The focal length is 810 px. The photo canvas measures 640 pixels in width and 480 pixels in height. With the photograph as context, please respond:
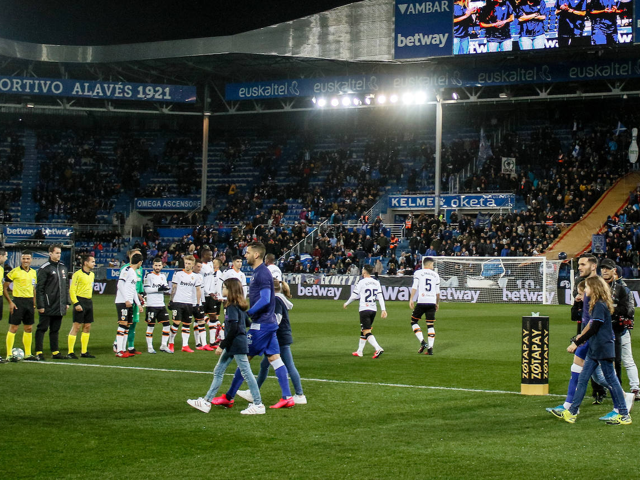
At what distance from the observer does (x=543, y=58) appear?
4136 centimetres

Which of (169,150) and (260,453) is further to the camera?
(169,150)

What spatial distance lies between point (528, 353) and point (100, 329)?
46.9 ft

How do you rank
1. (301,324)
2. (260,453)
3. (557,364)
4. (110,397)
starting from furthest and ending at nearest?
(301,324) → (557,364) → (110,397) → (260,453)

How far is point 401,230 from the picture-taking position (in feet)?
146

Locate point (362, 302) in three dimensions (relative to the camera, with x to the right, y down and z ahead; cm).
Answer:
(89, 130, 1683)

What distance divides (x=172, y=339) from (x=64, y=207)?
37276 mm

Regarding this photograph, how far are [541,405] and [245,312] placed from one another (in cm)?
409

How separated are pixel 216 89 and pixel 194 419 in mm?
43161

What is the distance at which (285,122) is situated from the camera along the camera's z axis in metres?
56.4

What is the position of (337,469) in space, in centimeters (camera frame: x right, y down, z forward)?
(16, 207, 735)

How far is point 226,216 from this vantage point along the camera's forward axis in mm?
50108

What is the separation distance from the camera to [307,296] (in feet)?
129

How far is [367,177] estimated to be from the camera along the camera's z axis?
4944 cm

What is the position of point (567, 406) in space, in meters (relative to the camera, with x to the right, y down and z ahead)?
(2.99, 2.01, 9.77)

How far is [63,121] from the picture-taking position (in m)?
57.2

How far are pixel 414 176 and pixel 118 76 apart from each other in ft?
64.0

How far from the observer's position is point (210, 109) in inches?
2113

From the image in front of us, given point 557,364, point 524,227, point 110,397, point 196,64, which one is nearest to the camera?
point 110,397

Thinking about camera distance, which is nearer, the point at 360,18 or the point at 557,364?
the point at 557,364

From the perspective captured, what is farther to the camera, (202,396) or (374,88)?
(374,88)

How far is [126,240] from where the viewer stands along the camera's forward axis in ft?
164

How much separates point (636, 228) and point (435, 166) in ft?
40.1
